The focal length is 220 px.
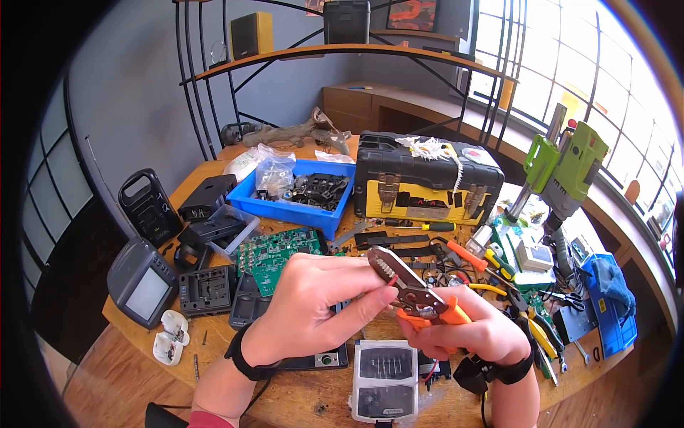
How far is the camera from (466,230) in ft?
1.744

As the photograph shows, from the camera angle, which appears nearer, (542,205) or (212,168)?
(542,205)

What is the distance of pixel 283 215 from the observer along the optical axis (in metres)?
0.480

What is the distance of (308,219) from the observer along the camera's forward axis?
46.3 centimetres

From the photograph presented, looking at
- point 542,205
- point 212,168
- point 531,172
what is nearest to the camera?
point 531,172

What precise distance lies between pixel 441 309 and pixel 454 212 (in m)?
0.403

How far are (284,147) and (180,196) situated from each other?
56.7cm

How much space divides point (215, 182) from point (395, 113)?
49.68 inches

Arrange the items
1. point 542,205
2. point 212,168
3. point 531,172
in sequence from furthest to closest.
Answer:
point 212,168, point 542,205, point 531,172

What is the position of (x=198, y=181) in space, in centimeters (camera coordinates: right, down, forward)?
(-61.2, -21.9, 66.9)

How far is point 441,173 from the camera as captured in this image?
42.8cm

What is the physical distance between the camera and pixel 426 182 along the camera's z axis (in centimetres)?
44.4

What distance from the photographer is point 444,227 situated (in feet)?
1.691

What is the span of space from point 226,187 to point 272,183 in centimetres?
16.9

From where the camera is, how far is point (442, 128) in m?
1.082

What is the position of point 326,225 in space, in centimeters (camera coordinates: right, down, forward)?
(-6.2, -2.7, 45.6)

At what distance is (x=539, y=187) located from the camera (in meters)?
0.362

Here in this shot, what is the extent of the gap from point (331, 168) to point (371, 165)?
182 millimetres

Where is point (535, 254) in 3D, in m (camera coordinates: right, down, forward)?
(0.436, 0.040, 0.400)

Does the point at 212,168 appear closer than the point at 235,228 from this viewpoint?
No

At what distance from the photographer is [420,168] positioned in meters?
0.429

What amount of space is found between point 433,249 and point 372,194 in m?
0.186
